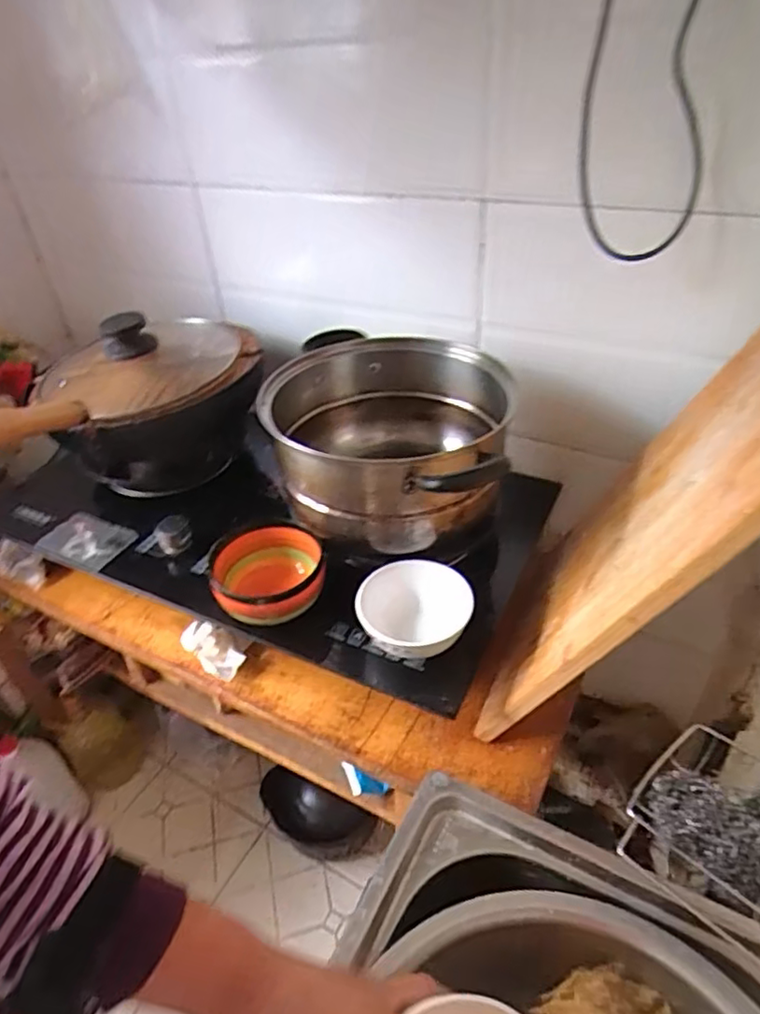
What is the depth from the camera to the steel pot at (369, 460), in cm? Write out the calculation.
Edges: (253, 413), (513, 413)
Physical span across the view ≈ 29.2 cm
Span in pixels = 513 - 253 = 260 px
Focal length ≈ 620 px
Depth = focal length × physical span / span in pixels = 620 × 29.2 / 260 = 69.6 cm
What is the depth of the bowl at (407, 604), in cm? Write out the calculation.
Edges: (354, 607), (474, 607)
Physical span across the view ≈ 12.4 cm
Span in pixels = 474 - 354 = 120 px
Depth = focal length × physical span / span in pixels = 620 × 12.4 / 120 = 64.1 cm
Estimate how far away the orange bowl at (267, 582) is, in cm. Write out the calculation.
Edges: (208, 575), (325, 575)
Physical span across the view ≈ 12.9 cm
Span in pixels = 325 - 208 = 117 px
Depth = focal length × physical span / span in pixels = 620 × 12.9 / 117 = 68.4 cm
